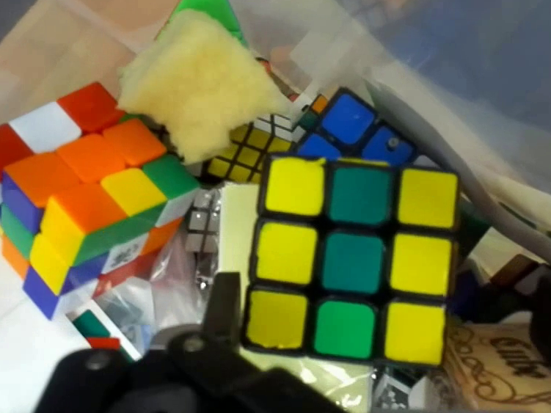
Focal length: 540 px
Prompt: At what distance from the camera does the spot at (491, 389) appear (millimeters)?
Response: 141 millimeters

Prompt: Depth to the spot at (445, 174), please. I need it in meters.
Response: 0.142 meters

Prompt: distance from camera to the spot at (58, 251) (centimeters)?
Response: 18.2 centimeters

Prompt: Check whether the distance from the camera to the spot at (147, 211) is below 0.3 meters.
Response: Yes

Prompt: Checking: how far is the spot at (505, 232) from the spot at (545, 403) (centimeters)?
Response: 8.6 centimeters

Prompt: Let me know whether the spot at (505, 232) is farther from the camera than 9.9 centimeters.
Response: Yes

